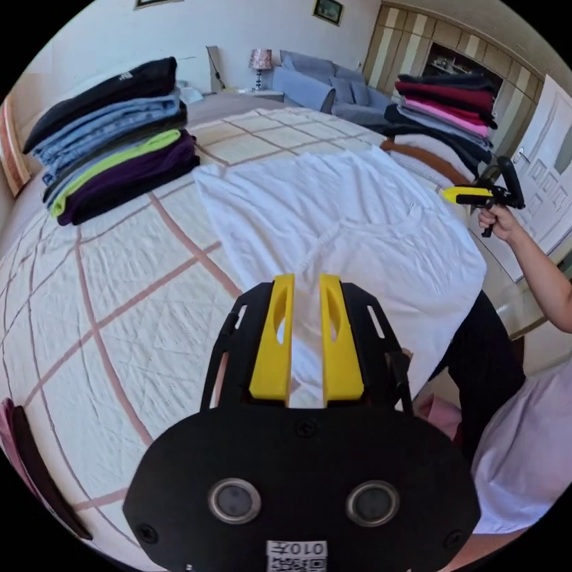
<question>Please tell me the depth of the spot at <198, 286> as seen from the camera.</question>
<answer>9.1 inches</answer>
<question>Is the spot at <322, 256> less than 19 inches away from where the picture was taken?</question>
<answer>Yes</answer>
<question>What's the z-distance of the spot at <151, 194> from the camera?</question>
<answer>13.0 inches</answer>
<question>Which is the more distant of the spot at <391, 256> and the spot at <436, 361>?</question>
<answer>The spot at <391, 256></answer>
